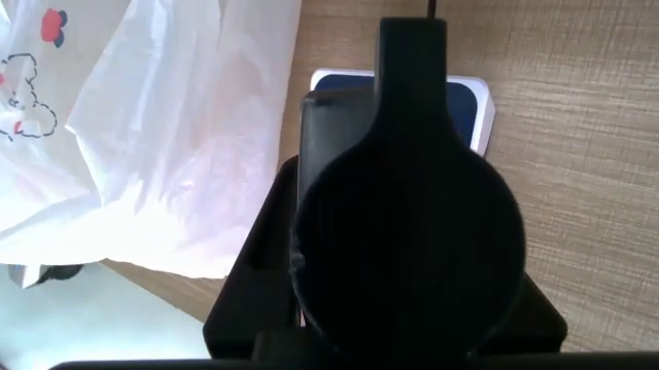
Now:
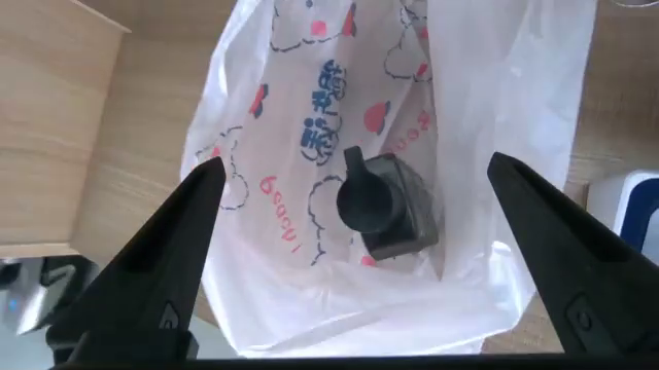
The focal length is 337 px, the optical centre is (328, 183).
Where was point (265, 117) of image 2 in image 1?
[69, 47]
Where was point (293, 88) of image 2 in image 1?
[99, 18]
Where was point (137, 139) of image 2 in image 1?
hidden
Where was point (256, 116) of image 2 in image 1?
[57, 46]
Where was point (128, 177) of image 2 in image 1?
hidden
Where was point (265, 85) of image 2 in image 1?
[55, 14]
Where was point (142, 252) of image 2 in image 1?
on the gripper
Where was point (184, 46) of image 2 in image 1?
out of view
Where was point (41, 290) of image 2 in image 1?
hidden
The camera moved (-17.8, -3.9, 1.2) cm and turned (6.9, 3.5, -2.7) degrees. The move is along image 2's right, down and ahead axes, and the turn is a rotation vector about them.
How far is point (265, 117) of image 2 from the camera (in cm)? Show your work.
In image 1: (69, 47)
Lens distortion: small
Corrected for the turn = (69, 47) rotated by (-6.9, -3.5, 2.7) degrees = (53, 74)
Disparity in x = 53 - 265 = -212 px
Pixels from centre = 53 - 328 = -275 px
Depth = (focal length × move right - pixels from centre × move ahead) / disparity = (337 × (-17.8) - (-275) × 1.2) / (-212) = (-5998.6 - (-330)) / (-212) = -5668.6 / (-212) = 26.7 cm
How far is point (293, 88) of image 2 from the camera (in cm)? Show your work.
In image 1: (99, 18)
Lens distortion: small
Corrected for the turn = (99, 18) rotated by (-6.9, -3.5, 2.7) degrees = (88, 49)
Disparity in x = 88 - 293 = -205 px
Pixels from centre = 88 - 328 = -240 px
Depth = (focal length × move right - pixels from centre × move ahead) / disparity = (337 × (-17.8) - (-240) × 1.2) / (-205) = (-5998.6 - (-288)) / (-205) = -5710.6 / (-205) = 27.9 cm
